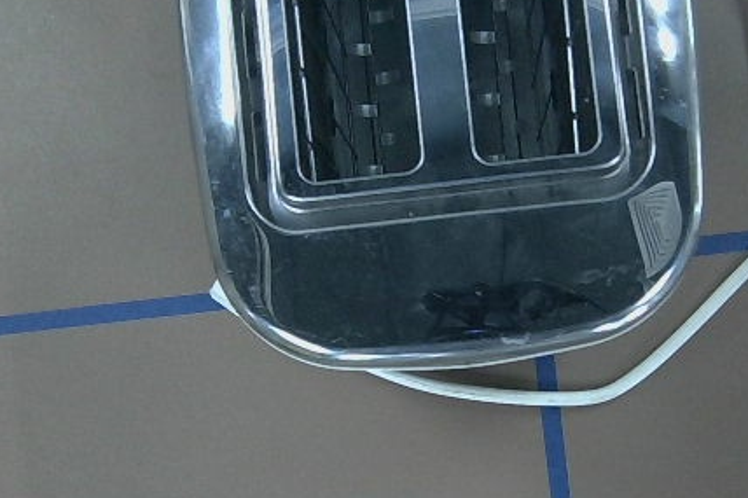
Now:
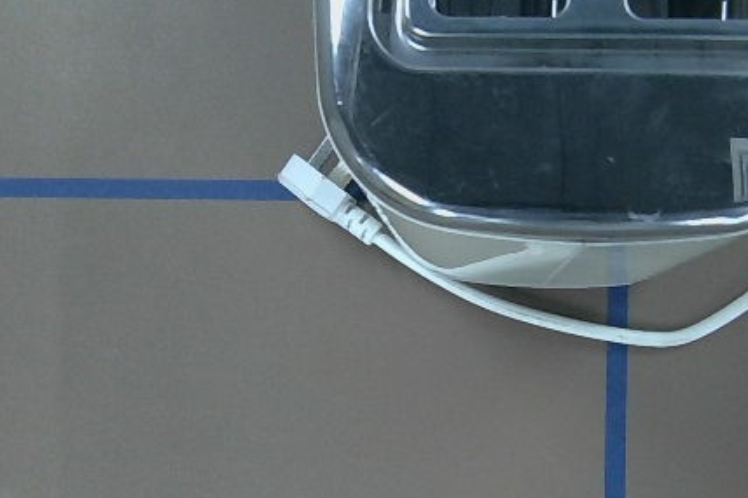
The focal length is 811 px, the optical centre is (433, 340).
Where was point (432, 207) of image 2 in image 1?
[324, 352]
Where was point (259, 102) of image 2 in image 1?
[185, 220]
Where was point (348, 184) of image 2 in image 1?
hidden
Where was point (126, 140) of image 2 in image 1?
[64, 271]
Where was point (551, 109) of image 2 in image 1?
[419, 254]
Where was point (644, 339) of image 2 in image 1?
[574, 400]
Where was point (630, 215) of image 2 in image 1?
[503, 340]
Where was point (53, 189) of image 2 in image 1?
[0, 326]
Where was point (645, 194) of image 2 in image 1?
[514, 320]
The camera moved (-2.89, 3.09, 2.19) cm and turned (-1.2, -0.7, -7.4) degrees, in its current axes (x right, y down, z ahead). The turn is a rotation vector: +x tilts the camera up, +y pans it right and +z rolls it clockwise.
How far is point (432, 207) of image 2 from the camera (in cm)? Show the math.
Same point in image 1: (324, 352)
Lens distortion: small
Without the rotation = (324, 352) rotated by (1.2, 0.7, 7.4) degrees = (334, 322)
Shift in y = 322 − 207 = 115 px
Pixels from centre = 322 − 340 = -18 px
Depth = (focal length × move down − pixels from centre × move ahead) ÷ shift = (811 × 3.09 − (-18) × 2.19) ÷ 115 = (2505.99 − (-39.42)) ÷ 115 = 2545.41 ÷ 115 = 22.1 cm
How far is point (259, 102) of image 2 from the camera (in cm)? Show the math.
Same point in image 1: (185, 220)
Lens distortion: small
Without the rotation = (185, 220) rotated by (1.2, 0.7, 7.4) degrees = (213, 173)
Shift in y = 173 − 102 = 71 px
Pixels from centre = 173 − 340 = -167 px
Depth = (focal length × move down − pixels from centre × move ahead) ÷ shift = (811 × 3.09 − (-167) × 2.19) ÷ 71 = (2505.99 − (-365.73)) ÷ 71 = 2871.72 ÷ 71 = 40.4 cm
